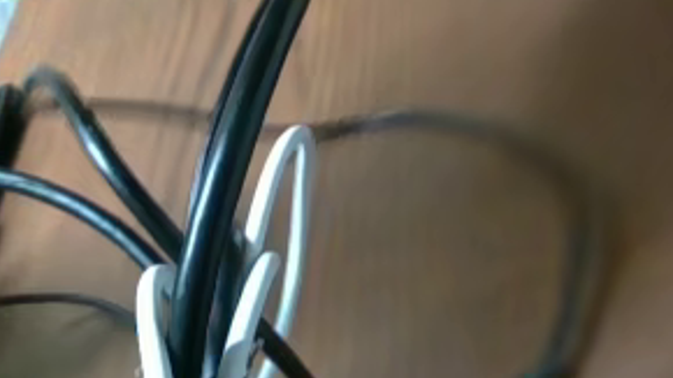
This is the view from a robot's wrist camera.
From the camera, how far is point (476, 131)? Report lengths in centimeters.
Roughly 32.3 cm.
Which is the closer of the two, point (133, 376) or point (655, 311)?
Point (655, 311).
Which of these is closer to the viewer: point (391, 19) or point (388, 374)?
Point (388, 374).
